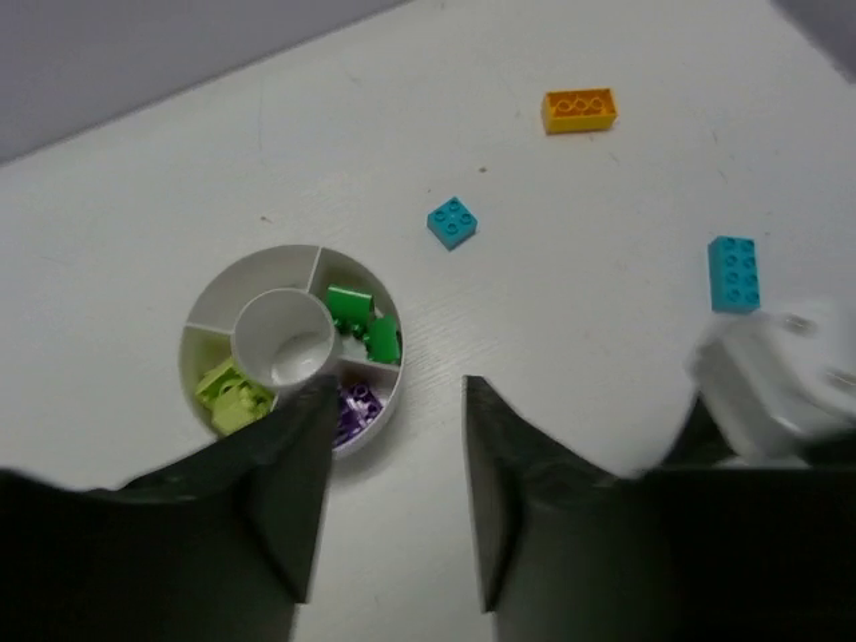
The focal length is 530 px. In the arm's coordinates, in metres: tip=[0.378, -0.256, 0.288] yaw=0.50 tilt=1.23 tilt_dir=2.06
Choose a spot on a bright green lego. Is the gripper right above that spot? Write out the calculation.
Bright green lego: at (381, 340)
Where the gripper would land: (402, 468)
Gap right in the image: about -0.015 m
Gap up in the image: about 0.078 m
Image right, in the arm's axes = (cos(yaw), sin(yaw)) = (cos(0.50), sin(0.50)) = (0.878, 0.479)
Image up, in the arm's axes = (-sin(yaw), cos(yaw)) = (-0.479, 0.878)
Move = gap right * image right + gap up * image up = -0.015 * (0.878, 0.479) + 0.078 * (-0.479, 0.878) = (-0.051, 0.061) m
New position = tip + move = (0.378, -0.256) + (-0.051, 0.061) = (0.327, -0.195) m
Distance to move = sqrt((-0.051)^2 + 0.061^2) = 0.080 m
Lined up (within 0.02 m)? 0.080 >= 0.02, so no
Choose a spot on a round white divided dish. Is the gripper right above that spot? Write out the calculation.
Round white divided dish: at (260, 313)
Where the gripper would land: (402, 468)
Gap right in the image: about -0.090 m
Gap up in the image: about 0.085 m
Image right, in the arm's axes = (cos(yaw), sin(yaw)) = (cos(0.50), sin(0.50)) = (0.878, 0.479)
Image up, in the arm's axes = (-sin(yaw), cos(yaw)) = (-0.479, 0.878)
Move = gap right * image right + gap up * image up = -0.090 * (0.878, 0.479) + 0.085 * (-0.479, 0.878) = (-0.120, 0.032) m
New position = tip + move = (0.378, -0.256) + (-0.120, 0.032) = (0.258, -0.224) m
Distance to move = sqrt((-0.120)^2 + 0.032^2) = 0.124 m
Lined up (within 0.02 m)? 0.124 >= 0.02, so no
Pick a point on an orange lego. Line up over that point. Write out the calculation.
Orange lego: at (575, 110)
Where the gripper would land: (402, 468)
Gap right in the image: about 0.158 m
Gap up in the image: about 0.321 m
Image right, in the arm's axes = (cos(yaw), sin(yaw)) = (cos(0.50), sin(0.50)) = (0.878, 0.479)
Image up, in the arm's axes = (-sin(yaw), cos(yaw)) = (-0.479, 0.878)
Move = gap right * image right + gap up * image up = 0.158 * (0.878, 0.479) + 0.321 * (-0.479, 0.878) = (-0.015, 0.358) m
New position = tip + move = (0.378, -0.256) + (-0.015, 0.358) = (0.363, 0.102) m
Distance to move = sqrt((-0.015)^2 + 0.358^2) = 0.358 m
Lined up to begin with (within 0.02 m)? 0.358 >= 0.02, so no
